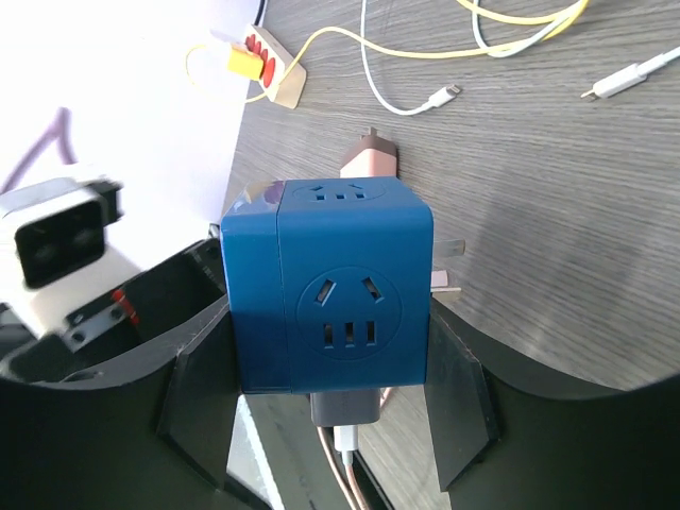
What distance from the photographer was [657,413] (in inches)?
1.69

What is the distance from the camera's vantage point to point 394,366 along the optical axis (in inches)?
4.93

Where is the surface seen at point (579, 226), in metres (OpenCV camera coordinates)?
(0.101, -0.012, 0.176)

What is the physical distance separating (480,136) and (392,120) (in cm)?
9.5

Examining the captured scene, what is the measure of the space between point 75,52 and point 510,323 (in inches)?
28.47

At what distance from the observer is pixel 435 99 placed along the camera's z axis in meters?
0.258

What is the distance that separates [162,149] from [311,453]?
581 millimetres

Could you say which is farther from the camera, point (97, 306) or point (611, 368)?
point (97, 306)

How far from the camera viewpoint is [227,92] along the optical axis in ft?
2.368

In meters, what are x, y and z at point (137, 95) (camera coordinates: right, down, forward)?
(-0.332, -0.259, 0.671)

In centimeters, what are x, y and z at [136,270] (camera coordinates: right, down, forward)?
(-11.3, 0.9, 22.9)

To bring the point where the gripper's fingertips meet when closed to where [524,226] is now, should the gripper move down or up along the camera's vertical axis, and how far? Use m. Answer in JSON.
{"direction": "up", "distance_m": 0.031}

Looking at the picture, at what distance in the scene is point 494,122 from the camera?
0.224 metres

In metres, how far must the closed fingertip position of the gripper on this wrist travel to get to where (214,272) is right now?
0.110

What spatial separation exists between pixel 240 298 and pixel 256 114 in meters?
0.587

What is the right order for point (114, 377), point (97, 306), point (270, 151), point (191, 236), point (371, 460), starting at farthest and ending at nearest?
point (191, 236)
point (270, 151)
point (371, 460)
point (97, 306)
point (114, 377)

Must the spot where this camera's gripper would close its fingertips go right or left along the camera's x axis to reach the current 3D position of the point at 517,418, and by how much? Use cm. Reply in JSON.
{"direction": "right", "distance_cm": 3.2}

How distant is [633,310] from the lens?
0.504ft

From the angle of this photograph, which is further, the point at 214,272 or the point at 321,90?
the point at 321,90

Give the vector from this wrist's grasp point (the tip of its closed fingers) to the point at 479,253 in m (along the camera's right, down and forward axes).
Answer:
(0.077, -0.019, 0.072)

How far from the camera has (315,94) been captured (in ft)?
1.472

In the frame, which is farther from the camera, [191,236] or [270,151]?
[191,236]

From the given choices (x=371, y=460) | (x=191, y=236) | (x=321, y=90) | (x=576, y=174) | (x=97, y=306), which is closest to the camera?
(x=576, y=174)

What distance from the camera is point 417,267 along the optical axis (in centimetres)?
11.6

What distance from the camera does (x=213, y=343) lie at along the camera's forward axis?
105 mm

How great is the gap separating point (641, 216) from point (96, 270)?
9.83 inches

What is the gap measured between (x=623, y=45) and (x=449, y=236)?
11.8 cm
